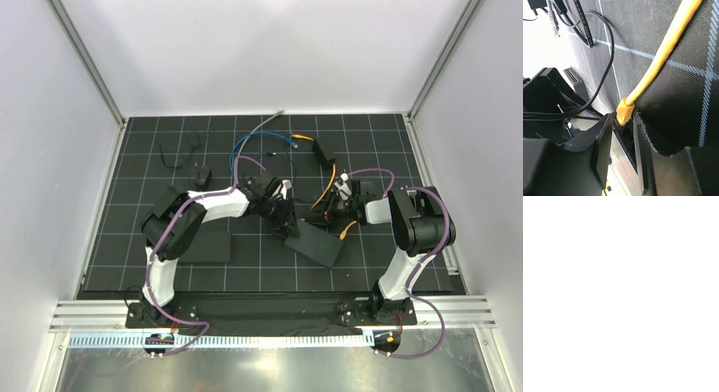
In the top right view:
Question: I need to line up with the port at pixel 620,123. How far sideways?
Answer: left 0.002 m

